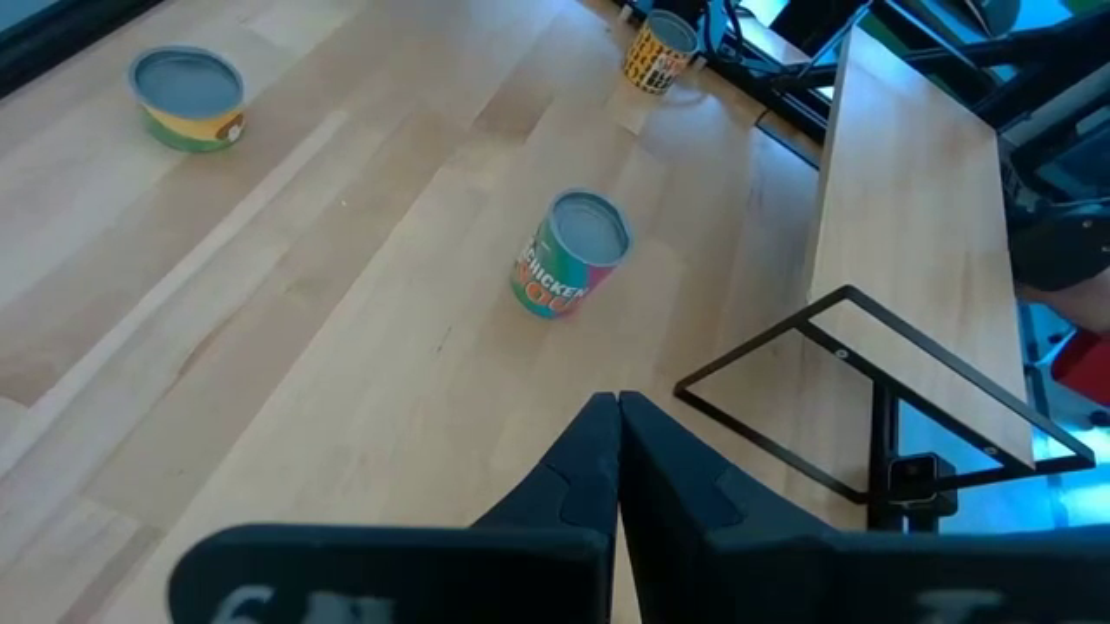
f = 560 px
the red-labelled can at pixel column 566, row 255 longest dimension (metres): 0.102
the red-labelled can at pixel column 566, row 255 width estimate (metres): 0.058
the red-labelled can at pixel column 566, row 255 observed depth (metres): 0.380
